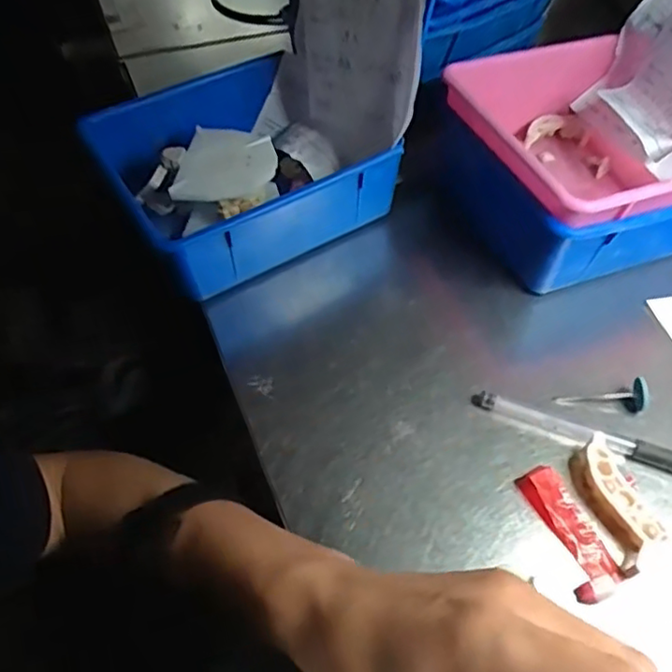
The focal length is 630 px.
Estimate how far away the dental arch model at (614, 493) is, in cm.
30.9
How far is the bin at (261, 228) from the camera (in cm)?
43.8
